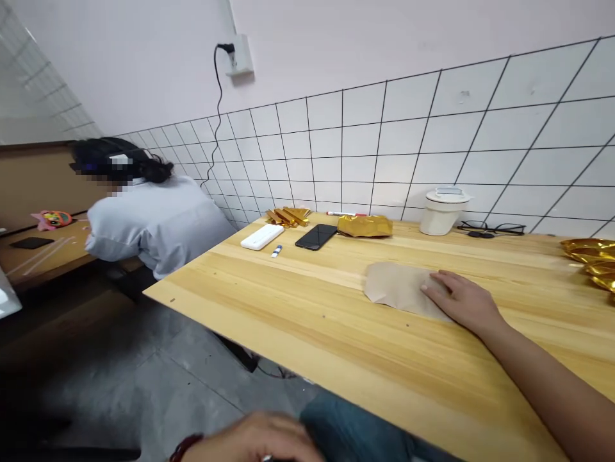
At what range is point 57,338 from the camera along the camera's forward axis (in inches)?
40.05

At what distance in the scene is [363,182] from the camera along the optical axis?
65.6cm

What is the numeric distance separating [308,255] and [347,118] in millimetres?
492

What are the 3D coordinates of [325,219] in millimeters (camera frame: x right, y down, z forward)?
(62, -55, 731)

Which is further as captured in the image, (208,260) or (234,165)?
(234,165)

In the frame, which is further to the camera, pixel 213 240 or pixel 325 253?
pixel 213 240

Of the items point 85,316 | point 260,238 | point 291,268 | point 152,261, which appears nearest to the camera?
point 291,268

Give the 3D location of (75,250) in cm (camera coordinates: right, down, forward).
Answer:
(-99.4, 11.2, 78.2)

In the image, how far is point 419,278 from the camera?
454 mm

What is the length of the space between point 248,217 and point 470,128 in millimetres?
875

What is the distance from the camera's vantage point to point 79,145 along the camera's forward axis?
51.6 cm

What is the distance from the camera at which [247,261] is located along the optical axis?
544 mm

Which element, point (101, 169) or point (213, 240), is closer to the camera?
point (101, 169)

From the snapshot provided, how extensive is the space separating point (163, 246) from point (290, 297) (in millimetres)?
502

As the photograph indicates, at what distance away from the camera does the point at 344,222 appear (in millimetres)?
679

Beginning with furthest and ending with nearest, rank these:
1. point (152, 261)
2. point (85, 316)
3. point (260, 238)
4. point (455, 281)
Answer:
point (85, 316), point (152, 261), point (260, 238), point (455, 281)

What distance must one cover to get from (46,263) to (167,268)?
49.3cm

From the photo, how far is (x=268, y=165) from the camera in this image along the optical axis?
2.473 ft

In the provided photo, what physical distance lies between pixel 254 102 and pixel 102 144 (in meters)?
0.476

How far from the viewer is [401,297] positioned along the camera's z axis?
1.340 ft

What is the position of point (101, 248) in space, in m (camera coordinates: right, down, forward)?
(-0.713, 0.080, 0.637)

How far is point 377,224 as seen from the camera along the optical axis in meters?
0.636

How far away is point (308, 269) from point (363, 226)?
25.8cm
